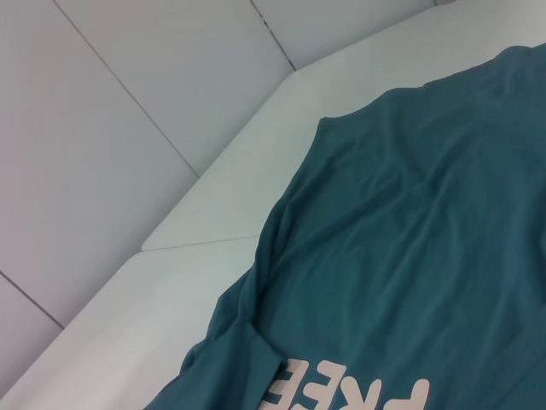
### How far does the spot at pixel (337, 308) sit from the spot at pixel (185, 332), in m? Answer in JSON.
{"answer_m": 0.223}

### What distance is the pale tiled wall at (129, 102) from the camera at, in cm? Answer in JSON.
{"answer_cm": 99.5}

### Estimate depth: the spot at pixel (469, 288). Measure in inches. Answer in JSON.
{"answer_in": 15.1}

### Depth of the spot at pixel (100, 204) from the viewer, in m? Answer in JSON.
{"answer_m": 0.947}

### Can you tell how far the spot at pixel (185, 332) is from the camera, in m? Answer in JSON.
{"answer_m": 0.601}

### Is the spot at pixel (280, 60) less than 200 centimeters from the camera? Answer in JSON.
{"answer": true}

